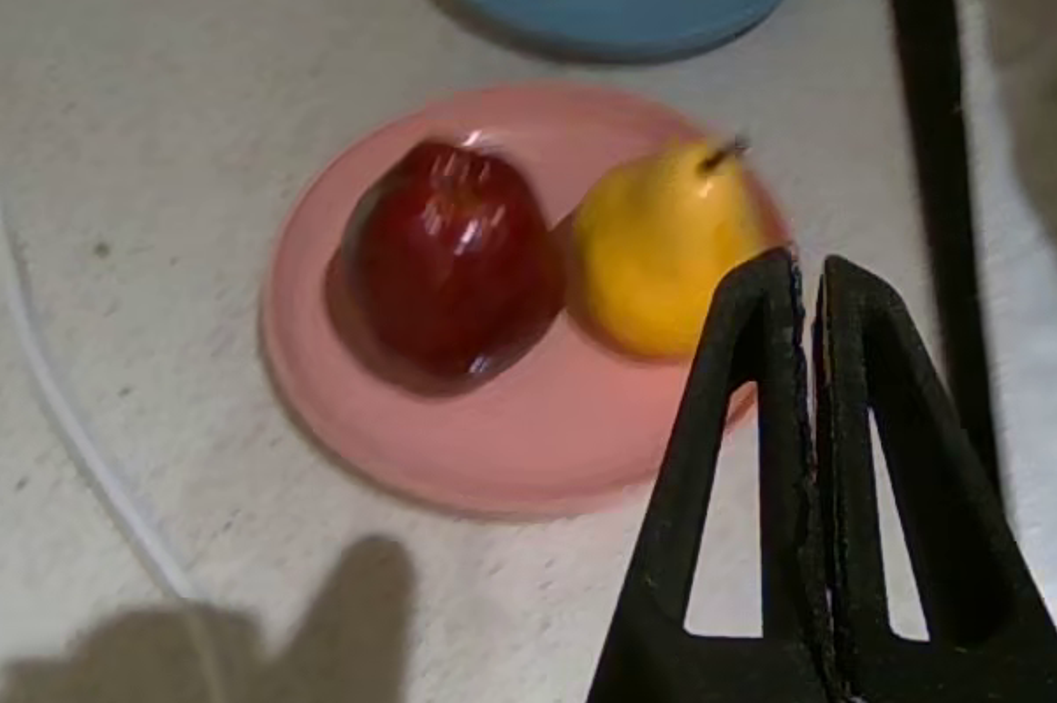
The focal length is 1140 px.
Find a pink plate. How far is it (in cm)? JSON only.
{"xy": [533, 447], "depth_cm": 38.3}
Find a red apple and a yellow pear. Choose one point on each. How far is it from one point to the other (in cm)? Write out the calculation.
Red apple: at (447, 248), depth ≈ 33.7 cm
Yellow pear: at (667, 227), depth ≈ 36.3 cm
Offset in the image plane ≈ 6.5 cm
Depth offset = 36.3 - 33.7 = 2.6 cm
Total distance = sqrt(offset in the image plane^2 + depth offset^2) = sqrt(6.5^2 + 2.6^2) = 7.0 cm
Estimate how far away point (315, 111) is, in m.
0.461
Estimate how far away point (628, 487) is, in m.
0.371
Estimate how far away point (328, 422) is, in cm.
36.8
